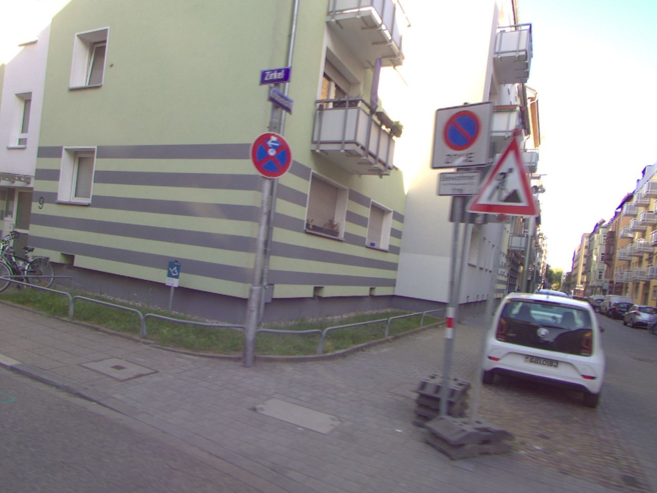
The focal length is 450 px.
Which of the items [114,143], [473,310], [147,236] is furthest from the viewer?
[473,310]

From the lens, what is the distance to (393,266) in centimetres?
1617

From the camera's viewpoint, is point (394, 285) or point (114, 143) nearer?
point (114, 143)

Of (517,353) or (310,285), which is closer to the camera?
(517,353)

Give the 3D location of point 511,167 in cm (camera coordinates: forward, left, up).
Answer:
(435, -172, 71)

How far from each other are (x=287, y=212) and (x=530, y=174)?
589 cm

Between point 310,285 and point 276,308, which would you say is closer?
point 276,308

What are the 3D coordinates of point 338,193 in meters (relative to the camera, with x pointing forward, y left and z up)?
(12.22, -0.26, 1.36)

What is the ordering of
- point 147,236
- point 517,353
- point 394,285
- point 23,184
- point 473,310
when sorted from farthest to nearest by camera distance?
1. point 473,310
2. point 394,285
3. point 23,184
4. point 147,236
5. point 517,353

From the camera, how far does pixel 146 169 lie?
968 cm

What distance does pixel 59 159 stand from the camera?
11073 mm

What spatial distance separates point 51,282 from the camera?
32.3ft

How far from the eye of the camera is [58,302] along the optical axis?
8017 millimetres

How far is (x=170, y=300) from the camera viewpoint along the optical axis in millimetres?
9361

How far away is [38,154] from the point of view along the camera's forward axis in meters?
11.5

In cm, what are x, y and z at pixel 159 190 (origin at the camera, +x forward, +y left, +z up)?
(950, 361, 114)

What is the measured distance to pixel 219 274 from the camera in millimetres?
8592

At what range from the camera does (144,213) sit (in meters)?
9.62

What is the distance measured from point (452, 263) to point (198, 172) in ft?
32.9

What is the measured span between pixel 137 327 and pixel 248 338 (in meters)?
1.86

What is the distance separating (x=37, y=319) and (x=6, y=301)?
4.99 feet

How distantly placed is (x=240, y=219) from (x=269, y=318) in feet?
7.28

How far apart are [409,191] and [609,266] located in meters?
74.4
